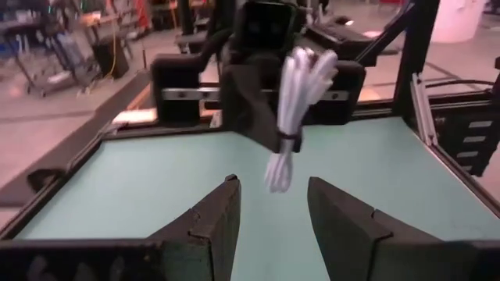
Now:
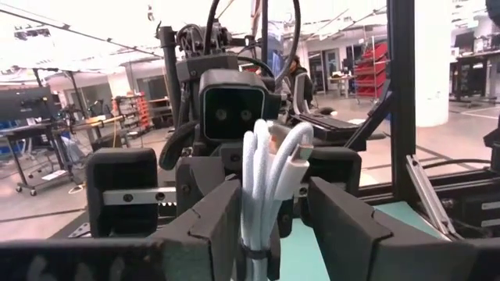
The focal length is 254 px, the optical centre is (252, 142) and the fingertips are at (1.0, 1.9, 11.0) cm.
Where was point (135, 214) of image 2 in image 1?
[185, 107]
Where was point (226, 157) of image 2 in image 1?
[259, 65]
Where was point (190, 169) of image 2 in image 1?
[232, 76]
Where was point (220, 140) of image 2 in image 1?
[251, 49]
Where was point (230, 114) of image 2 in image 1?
[262, 27]
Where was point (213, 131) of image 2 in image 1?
[246, 42]
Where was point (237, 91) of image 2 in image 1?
[270, 6]
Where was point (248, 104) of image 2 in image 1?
[277, 17]
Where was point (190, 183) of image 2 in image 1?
[232, 86]
